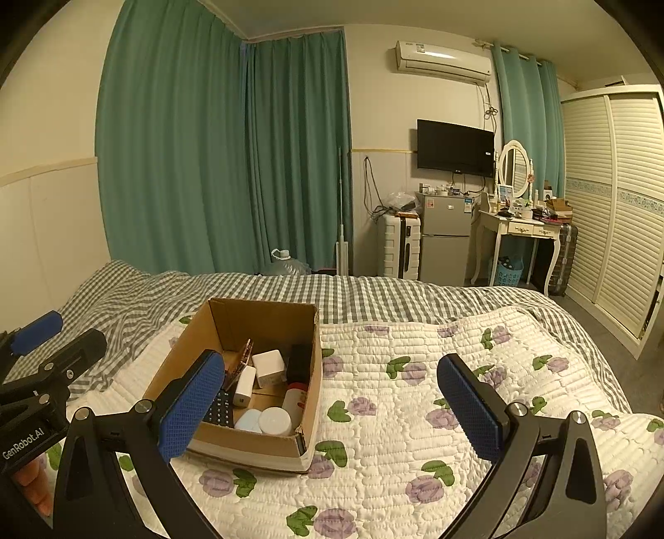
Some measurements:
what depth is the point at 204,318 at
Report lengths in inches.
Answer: I'd estimate 14.4 in.
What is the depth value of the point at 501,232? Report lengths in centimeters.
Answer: Around 159.3 cm.
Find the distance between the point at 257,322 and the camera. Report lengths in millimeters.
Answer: 391 mm or so.
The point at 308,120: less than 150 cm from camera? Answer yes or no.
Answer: no
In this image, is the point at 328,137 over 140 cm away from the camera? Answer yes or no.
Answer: yes
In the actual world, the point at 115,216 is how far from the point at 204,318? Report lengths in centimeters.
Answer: That's roughly 89.6 cm.
